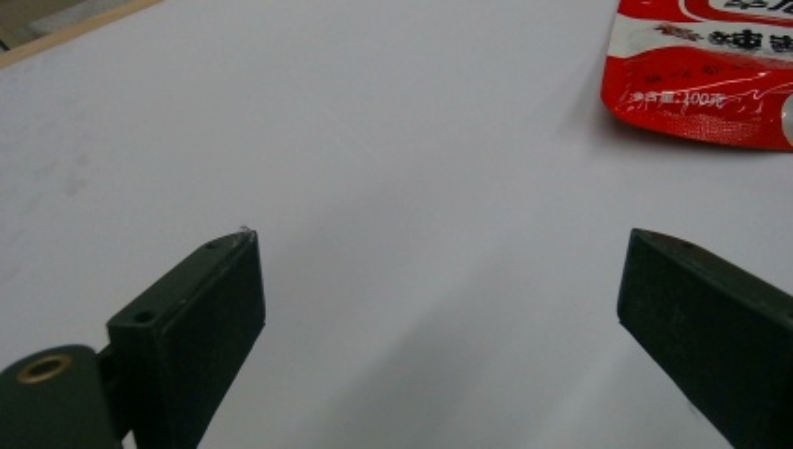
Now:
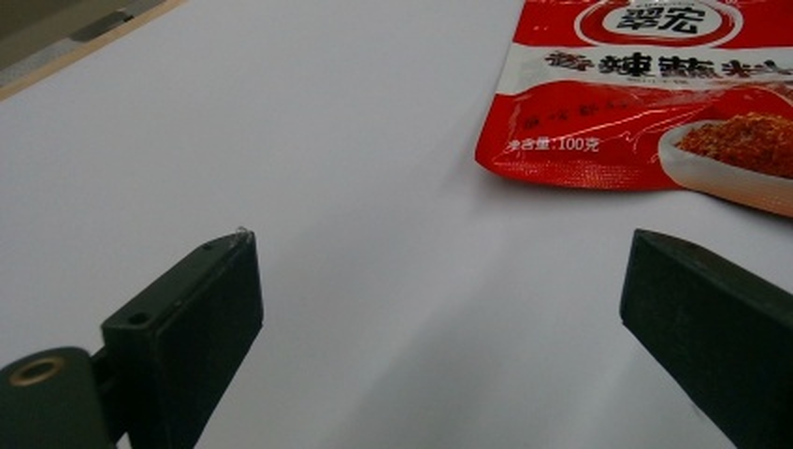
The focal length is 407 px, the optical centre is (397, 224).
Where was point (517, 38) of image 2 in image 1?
[621, 10]
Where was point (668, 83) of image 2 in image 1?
[784, 56]
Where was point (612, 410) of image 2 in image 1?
hidden
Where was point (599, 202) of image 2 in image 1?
[712, 157]
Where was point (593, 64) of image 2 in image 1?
[702, 37]
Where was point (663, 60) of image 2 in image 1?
[773, 38]
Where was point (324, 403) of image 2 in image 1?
[460, 301]
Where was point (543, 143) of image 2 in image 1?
[667, 95]
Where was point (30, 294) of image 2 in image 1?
[160, 191]
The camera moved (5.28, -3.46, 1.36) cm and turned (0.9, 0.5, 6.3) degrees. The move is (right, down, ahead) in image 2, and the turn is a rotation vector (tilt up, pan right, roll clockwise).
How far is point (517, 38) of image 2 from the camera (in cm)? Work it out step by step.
Same point in image 1: (621, 10)
Lens distortion: small
Corrected for the turn = (621, 10) rotated by (-0.9, -0.5, -6.3) degrees = (590, -4)
Shift in x = 590 - 517 = 73 px
Pixels from centre = 590 - 397 = 193 px
Depth = (focal length × move right - pixels from centre × move ahead) / shift = (407 × 5.28 - 193 × 1.36) / 73 = (2148.96 - 262.48) / 73 = 1886.48 / 73 = 25.8 cm
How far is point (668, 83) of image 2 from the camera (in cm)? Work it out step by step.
Same point in image 1: (784, 56)
Lens distortion: small
Corrected for the turn = (784, 56) rotated by (-0.9, -0.5, -6.3) degrees = (755, 24)
Shift in x = 755 - 668 = 87 px
Pixels from centre = 755 - 397 = 358 px
Depth = (focal length × move right - pixels from centre × move ahead) / shift = (407 × 5.28 - 358 × 1.36) / 87 = (2148.96 - 486.88) / 87 = 1662.08 / 87 = 19.1 cm
